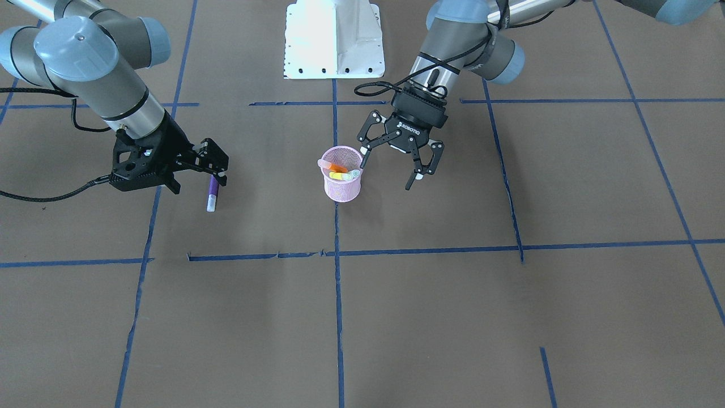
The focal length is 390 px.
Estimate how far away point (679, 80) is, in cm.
108.2
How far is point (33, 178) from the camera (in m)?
0.876
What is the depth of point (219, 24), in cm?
108.7
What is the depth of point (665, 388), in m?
0.755
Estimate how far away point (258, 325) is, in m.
0.770
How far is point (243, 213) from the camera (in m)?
0.865
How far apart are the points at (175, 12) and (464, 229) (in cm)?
99.1
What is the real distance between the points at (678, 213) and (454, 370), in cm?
65.7
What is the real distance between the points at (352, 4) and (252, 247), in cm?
61.5
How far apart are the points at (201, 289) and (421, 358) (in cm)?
45.9
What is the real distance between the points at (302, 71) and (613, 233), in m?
0.840
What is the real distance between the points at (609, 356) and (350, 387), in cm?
51.6
